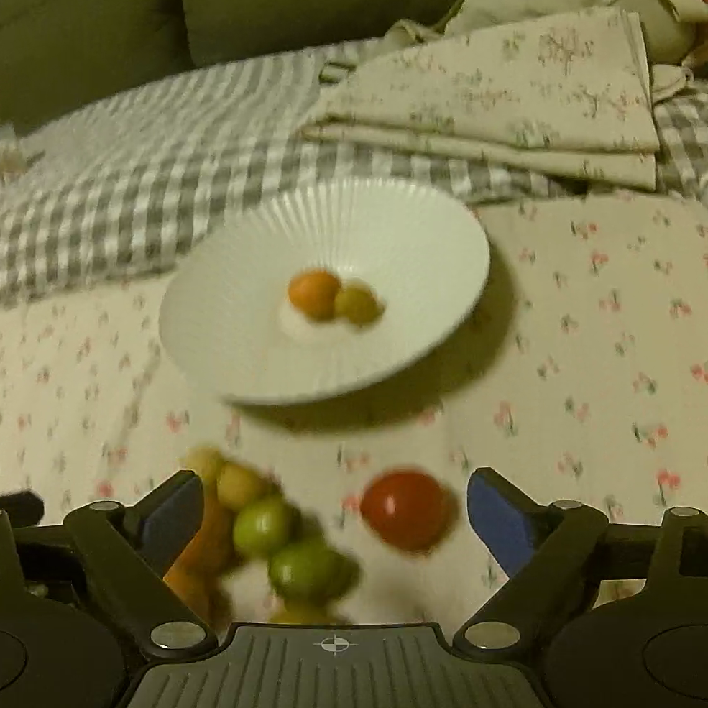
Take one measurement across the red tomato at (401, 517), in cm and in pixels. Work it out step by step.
True size ~ 3.6 cm
Edge pixels: (383, 542), (432, 476)
Apparent size = sqrt((432 - 383)**2 + (542 - 476)**2) = 82 px
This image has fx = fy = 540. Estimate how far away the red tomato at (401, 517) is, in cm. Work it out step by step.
Depth = focal length * true size / apparent size = 540 * 3.6 / 82 = 23.7 cm
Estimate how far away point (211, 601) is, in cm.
23.1
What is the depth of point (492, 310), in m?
0.32
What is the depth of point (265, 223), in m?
0.40
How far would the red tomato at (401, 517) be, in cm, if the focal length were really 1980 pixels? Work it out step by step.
Depth = focal length * true size / apparent size = 1980 * 3.6 / 82 = 86.9 cm
